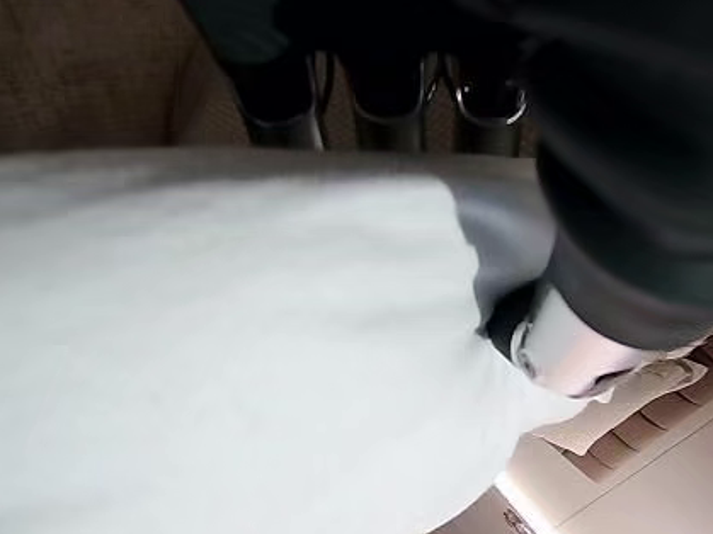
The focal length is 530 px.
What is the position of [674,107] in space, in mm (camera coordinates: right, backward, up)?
(36, -62, 18)

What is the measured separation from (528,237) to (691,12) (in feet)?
0.206

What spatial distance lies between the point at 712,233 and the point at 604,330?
0.111 ft

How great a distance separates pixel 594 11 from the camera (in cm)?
6.2

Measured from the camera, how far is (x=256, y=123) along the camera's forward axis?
0.131 meters

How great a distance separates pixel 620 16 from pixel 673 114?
12 mm

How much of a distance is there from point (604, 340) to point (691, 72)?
56 mm

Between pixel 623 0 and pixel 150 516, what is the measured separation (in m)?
0.124

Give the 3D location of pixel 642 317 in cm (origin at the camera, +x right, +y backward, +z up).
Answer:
(5.0, -8.8, -0.8)

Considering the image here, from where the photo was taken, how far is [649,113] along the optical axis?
64 millimetres

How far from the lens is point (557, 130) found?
76 millimetres

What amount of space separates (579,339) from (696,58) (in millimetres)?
58

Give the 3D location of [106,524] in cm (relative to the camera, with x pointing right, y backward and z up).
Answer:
(-5.4, -11.3, -5.5)

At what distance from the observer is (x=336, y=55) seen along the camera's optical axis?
11.2 cm

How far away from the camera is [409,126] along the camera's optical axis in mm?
132

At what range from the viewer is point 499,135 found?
0.450 feet

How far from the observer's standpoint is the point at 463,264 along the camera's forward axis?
0.382 feet

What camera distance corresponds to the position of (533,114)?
0.263ft
